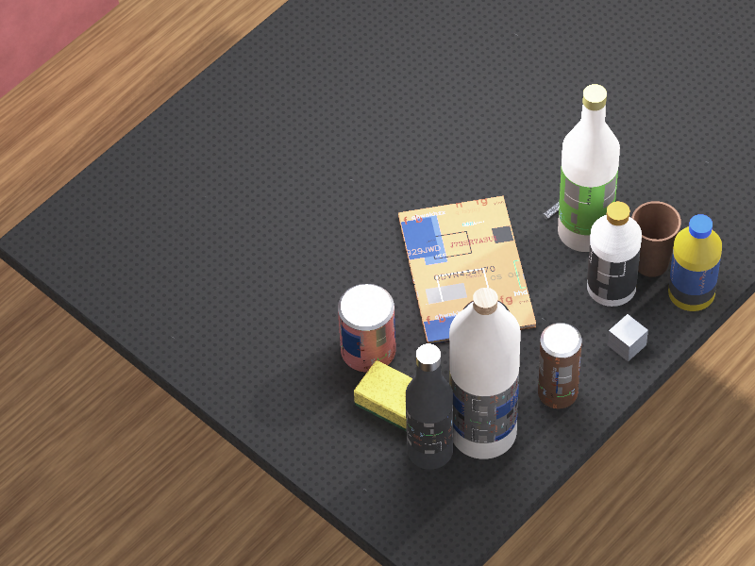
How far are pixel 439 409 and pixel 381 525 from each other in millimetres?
182

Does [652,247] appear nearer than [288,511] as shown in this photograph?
Yes

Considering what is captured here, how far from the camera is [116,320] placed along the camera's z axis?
3.381 m

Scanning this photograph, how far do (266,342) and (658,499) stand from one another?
2.902 ft

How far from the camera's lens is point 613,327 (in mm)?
3308

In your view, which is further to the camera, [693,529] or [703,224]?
[693,529]

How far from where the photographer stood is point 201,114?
3.578m

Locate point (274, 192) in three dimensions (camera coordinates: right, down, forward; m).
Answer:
(-0.145, -0.127, 3.495)

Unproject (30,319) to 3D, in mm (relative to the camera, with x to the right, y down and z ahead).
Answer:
(-583, 61, 4179)

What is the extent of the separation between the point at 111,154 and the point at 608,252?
747 mm

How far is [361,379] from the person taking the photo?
128.99 inches

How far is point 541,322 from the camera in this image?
3.360 meters

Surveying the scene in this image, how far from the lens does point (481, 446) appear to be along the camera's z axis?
10.551ft

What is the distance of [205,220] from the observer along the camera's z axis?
3471mm

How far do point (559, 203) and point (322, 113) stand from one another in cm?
37.6

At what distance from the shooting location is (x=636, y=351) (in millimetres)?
3321

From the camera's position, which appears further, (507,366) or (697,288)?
(697,288)
